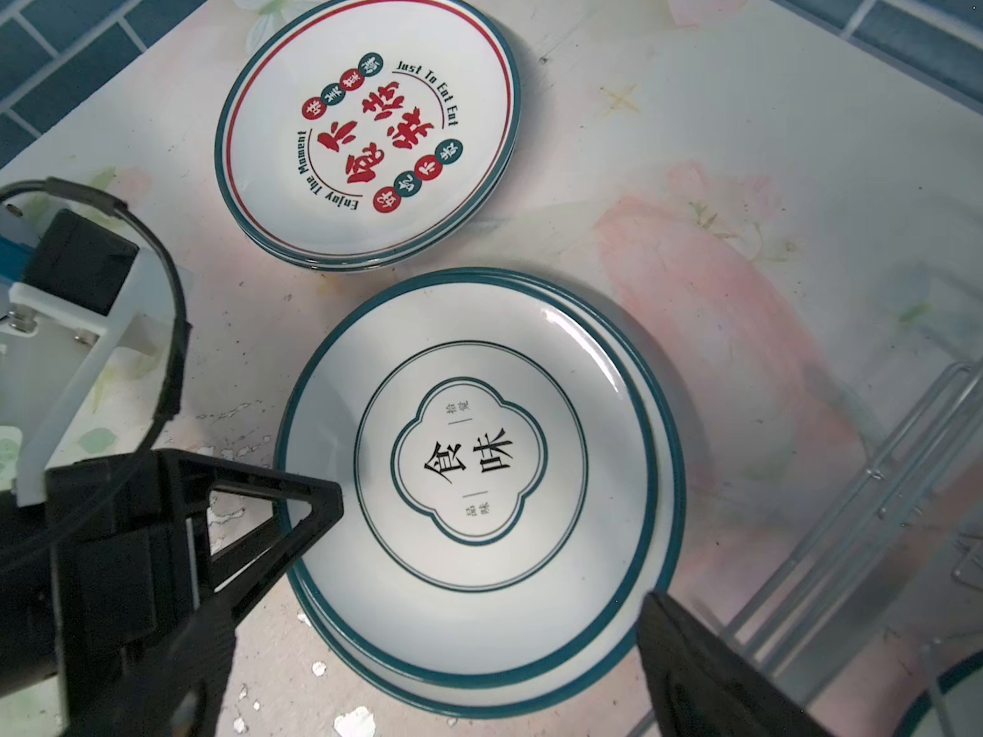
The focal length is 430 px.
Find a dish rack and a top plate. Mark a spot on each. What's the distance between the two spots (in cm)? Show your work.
Dish rack: pixel (910, 557), depth ≈ 19.5 cm
Top plate: pixel (369, 118), depth ≈ 29.8 cm
Offset across the image ≈ 35.5 cm
Depth offset = 29.8 - 19.5 = 10.3 cm
Total distance = sqrt(offset across the image^2 + depth offset^2) = sqrt(35.5^2 + 10.3^2) = 37.0 cm
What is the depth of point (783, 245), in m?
0.24
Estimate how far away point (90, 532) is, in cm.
12.3
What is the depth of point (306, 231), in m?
0.28
